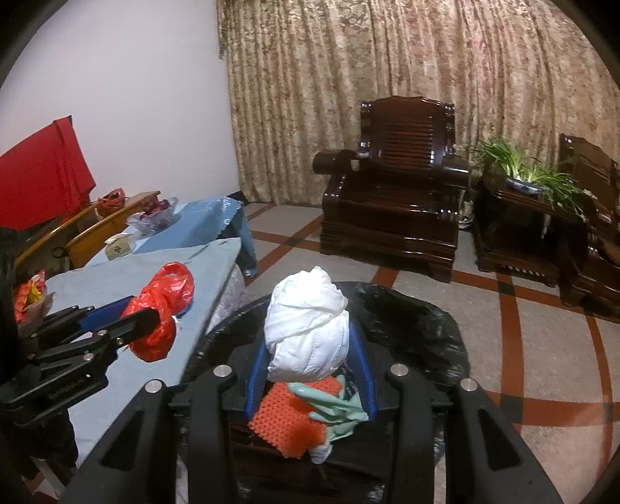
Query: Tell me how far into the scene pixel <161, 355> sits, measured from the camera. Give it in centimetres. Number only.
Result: 14.5
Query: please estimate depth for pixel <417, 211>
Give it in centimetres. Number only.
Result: 106.4
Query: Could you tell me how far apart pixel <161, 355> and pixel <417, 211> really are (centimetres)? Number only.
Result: 116.7
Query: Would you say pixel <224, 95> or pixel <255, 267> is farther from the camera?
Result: pixel <224, 95>
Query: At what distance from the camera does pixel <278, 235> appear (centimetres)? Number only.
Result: 181.3
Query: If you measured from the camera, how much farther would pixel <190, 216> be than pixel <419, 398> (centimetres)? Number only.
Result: 87.0
